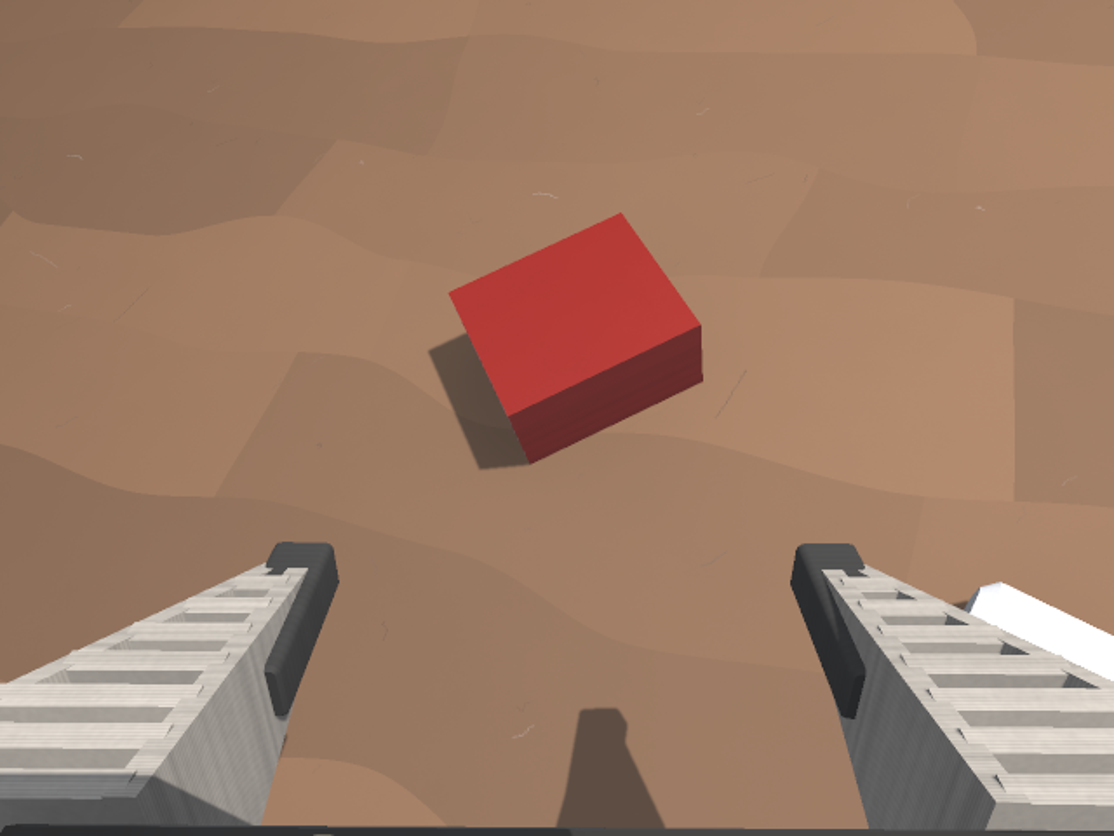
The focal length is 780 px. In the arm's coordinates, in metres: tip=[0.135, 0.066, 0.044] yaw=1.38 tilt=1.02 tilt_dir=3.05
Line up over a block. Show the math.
Block: at (580, 337)
Spot straight below the gripper: (627, 688)
Gap right in the picture ≈ -0.006 m
Gap up in the picture ≈ 0.082 m
Picture right, in the arm's axes = (cos(yaw), sin(yaw)) = (cos(1.38), sin(1.38)) = (0.190, 0.982)
Picture up, in the arm's axes = (-sin(yaw), cos(yaw)) = (-0.982, 0.190)
Move = gap right × picture right + gap up × picture up = -0.006 × (0.190, 0.982) + 0.082 × (-0.982, 0.190) = (-0.082, 0.010) m
Target = tip + move = (0.135, 0.066) + (-0.082, 0.010) = (0.053, 0.076) m
Length of the move = √((-0.082)² + 0.010²) = 0.083 m
Lined up before the move (within 0.02 m)? 0.083 ≥ 0.02, so no
